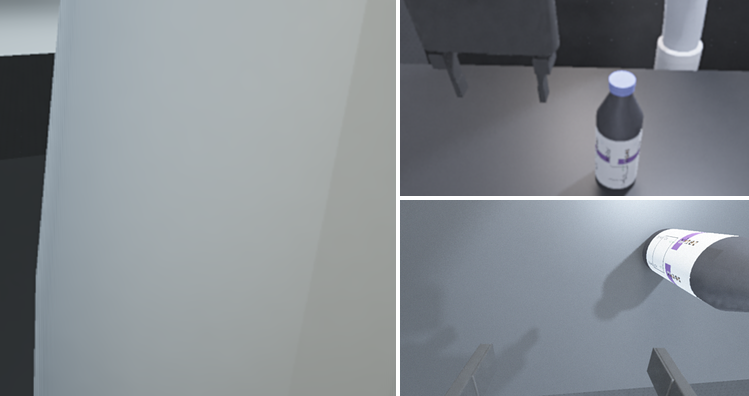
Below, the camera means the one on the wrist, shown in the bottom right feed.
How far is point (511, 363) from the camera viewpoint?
0.33 metres

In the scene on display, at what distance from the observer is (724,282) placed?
5.32 inches

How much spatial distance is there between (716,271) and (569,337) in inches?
8.97

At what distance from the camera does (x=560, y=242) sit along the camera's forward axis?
25.4cm

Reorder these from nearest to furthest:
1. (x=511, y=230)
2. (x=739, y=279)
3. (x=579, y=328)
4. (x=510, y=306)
1. (x=739, y=279)
2. (x=511, y=230)
3. (x=510, y=306)
4. (x=579, y=328)

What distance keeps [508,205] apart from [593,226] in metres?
0.11

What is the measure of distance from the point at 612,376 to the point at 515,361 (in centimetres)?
18.2

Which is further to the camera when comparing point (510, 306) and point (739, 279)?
point (510, 306)

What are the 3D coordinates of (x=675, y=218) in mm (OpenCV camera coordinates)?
(134, -105, 249)

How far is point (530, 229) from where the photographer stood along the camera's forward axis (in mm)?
246

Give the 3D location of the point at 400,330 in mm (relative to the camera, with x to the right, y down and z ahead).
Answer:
(-277, 51, 297)

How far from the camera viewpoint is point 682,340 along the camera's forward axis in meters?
0.33

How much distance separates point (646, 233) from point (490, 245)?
212 mm

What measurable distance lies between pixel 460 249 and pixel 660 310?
1.015 feet

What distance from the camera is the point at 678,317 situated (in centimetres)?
31.0

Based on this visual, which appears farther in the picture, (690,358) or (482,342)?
(690,358)

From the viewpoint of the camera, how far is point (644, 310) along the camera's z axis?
303 millimetres

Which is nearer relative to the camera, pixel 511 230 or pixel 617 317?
pixel 511 230

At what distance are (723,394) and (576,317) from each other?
1.99 meters

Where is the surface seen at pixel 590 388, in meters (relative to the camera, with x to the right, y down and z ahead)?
(0.032, 0.177, 0.366)

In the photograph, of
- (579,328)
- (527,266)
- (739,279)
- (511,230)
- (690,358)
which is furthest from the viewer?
(690,358)

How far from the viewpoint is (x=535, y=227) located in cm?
24.6

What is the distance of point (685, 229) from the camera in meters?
0.26
